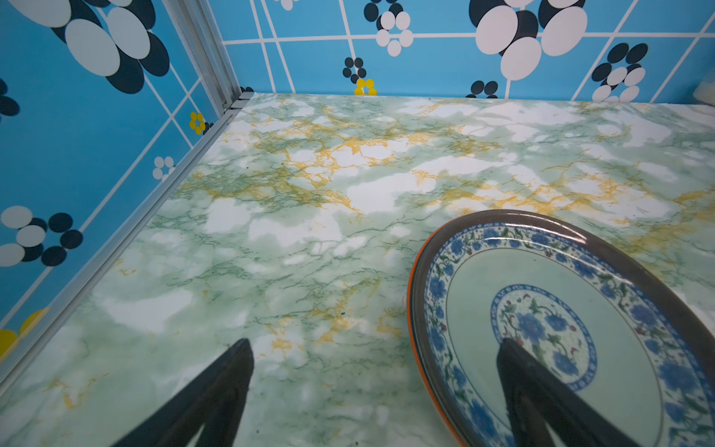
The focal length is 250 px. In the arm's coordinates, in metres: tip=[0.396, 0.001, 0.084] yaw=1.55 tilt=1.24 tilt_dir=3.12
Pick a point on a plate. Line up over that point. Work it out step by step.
Plate: at (515, 275)
Spot straight below the gripper: (370, 393)
Gap right in the image ≈ 0.095 m
Gap up in the image ≈ 0.055 m
Image right, in the arm's axes = (cos(yaw), sin(yaw)) = (cos(1.55), sin(1.55)) = (0.021, 1.000)
Image up, in the arm's axes = (-sin(yaw), cos(yaw)) = (-1.000, 0.021)
Move = gap right × image right + gap up × image up = 0.095 × (0.021, 1.000) + 0.055 × (-1.000, 0.021) = (-0.053, 0.096) m
Goal = tip + move = (0.396, 0.001) + (-0.053, 0.096) = (0.343, 0.097) m
Distance to move = √((-0.053)² + 0.096²) = 0.110 m
Lined up already (within 0.02 m)? 0.110 ≥ 0.02, so no
